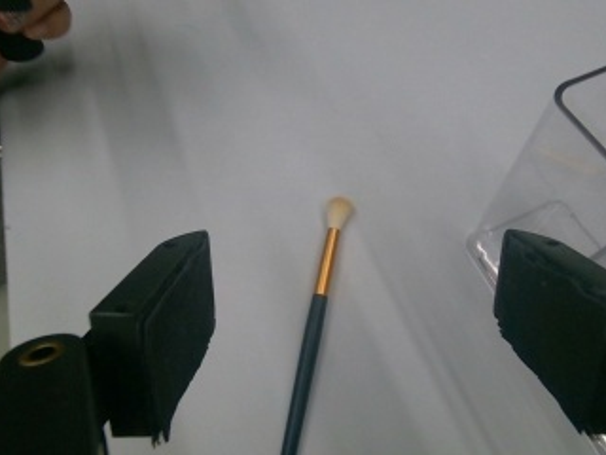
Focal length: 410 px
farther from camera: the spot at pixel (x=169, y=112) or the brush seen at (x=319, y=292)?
The spot at pixel (x=169, y=112) is further.
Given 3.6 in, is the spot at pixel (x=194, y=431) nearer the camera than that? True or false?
false
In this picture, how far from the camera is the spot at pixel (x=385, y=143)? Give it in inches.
9.3 in or so.
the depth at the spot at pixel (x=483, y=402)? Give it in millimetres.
About 172 mm from the camera.
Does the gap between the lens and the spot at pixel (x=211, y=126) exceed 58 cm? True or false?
false
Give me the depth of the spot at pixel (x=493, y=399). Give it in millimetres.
Around 172 mm.
